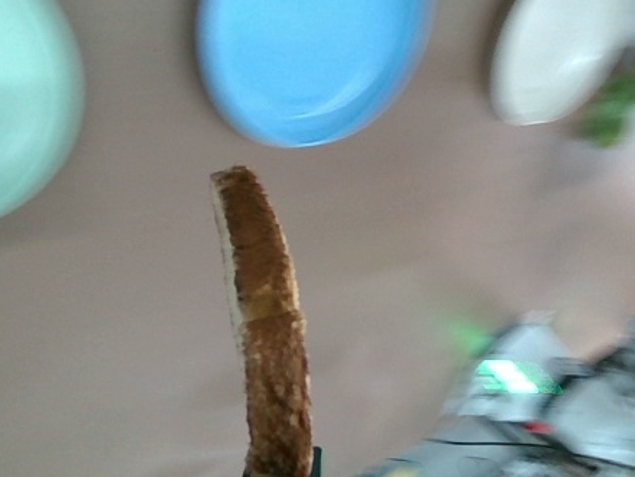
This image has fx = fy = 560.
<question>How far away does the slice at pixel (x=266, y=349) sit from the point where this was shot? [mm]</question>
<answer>116 millimeters.</answer>
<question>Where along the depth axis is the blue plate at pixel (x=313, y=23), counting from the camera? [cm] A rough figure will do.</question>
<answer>47 centimeters.</answer>
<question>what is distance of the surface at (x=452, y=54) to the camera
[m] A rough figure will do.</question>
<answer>0.58 meters.</answer>
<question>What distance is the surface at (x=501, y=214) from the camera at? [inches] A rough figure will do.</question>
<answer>32 inches.</answer>
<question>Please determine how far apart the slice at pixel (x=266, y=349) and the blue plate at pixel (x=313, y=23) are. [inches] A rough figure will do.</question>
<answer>16 inches.</answer>
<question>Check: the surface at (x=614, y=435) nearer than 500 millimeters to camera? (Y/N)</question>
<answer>N.</answer>
